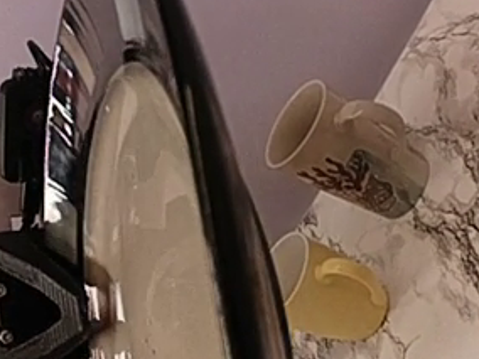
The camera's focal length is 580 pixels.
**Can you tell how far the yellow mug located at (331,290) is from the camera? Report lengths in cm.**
45.9

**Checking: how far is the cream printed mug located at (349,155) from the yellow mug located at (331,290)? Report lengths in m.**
0.121

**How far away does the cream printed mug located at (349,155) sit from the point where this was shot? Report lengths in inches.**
20.1

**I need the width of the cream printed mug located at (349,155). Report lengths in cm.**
9.5

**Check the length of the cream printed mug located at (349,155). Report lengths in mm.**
158

